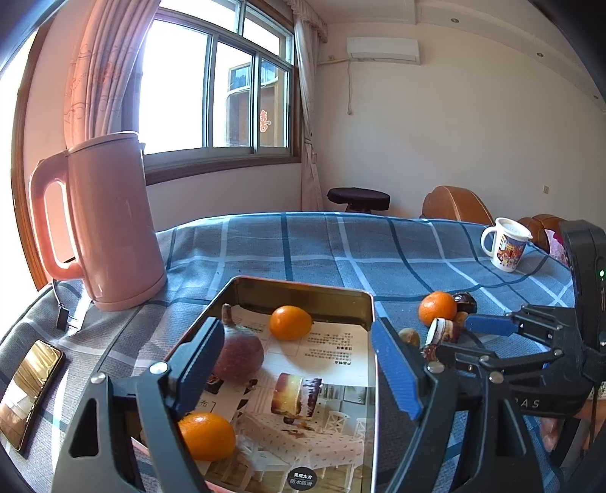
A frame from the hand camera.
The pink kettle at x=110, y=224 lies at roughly 22.0 cm from the camera.
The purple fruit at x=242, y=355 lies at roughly 16.1 cm from the camera.
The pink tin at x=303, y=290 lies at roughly 23.9 cm from the camera.
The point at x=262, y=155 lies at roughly 174.1 cm from the camera.
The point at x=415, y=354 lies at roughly 8.2 cm from the camera.
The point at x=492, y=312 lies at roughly 24.2 cm from the camera.
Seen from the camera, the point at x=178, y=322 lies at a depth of 23.5 cm.
